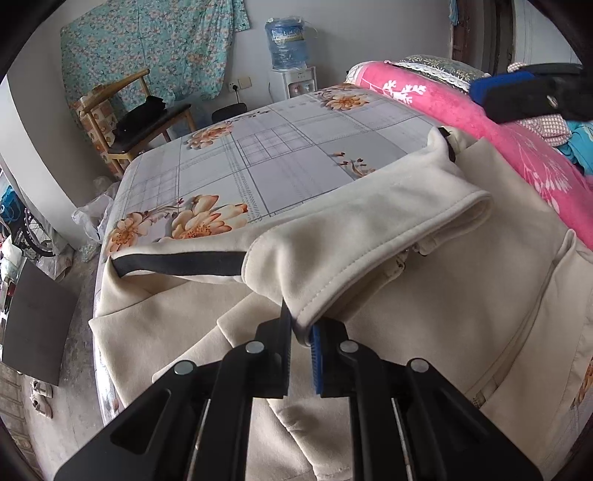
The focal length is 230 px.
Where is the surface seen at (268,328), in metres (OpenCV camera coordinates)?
(-0.012, 0.033, 0.091)

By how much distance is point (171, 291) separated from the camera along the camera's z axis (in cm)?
16.1

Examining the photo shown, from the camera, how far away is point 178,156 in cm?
34.4

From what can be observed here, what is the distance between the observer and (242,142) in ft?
1.074

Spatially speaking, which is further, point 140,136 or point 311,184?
point 140,136

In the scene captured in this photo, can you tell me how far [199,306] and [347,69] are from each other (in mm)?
2067

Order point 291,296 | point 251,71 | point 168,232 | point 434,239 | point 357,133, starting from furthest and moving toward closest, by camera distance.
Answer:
point 251,71 > point 357,133 > point 168,232 > point 434,239 > point 291,296

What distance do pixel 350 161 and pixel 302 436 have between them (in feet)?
0.901

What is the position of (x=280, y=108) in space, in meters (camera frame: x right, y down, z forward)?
(-0.032, -0.290, 0.405)

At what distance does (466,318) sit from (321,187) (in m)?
0.187

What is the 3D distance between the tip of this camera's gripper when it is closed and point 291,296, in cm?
2.9

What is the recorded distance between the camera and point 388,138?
11.17 inches

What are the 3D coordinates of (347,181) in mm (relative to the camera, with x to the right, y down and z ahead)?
(55, -74, 237)

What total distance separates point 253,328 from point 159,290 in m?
0.093

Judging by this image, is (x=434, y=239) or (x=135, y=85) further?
(x=135, y=85)

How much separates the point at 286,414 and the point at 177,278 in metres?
0.133

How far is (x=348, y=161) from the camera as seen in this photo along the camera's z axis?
259 mm

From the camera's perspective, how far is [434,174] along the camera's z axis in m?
0.146

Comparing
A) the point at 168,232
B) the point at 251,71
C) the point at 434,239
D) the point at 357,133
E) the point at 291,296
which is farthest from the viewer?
the point at 251,71

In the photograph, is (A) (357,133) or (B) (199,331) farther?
(A) (357,133)

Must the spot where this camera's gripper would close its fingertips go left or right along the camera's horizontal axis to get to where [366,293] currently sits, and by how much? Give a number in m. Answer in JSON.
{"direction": "right", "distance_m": 0.040}

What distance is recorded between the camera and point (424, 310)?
0.438 ft

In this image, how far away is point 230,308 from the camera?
153 mm

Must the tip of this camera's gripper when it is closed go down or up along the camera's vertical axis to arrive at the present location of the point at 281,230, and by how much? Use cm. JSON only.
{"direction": "up", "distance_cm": 4.5}

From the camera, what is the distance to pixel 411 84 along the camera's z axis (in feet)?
1.194

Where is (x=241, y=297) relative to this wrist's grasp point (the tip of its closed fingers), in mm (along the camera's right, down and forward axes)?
(-39, 0, 26)

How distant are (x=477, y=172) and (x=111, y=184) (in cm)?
172.8
